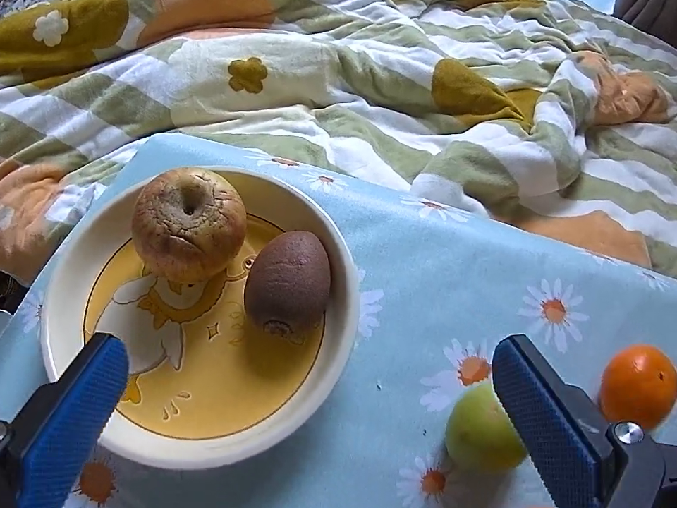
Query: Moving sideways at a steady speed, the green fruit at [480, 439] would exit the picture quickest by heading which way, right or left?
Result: right
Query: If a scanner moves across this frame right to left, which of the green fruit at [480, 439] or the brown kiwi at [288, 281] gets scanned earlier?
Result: the green fruit
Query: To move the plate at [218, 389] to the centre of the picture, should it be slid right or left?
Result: right
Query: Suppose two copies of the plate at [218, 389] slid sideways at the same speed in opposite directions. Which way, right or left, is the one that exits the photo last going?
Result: right
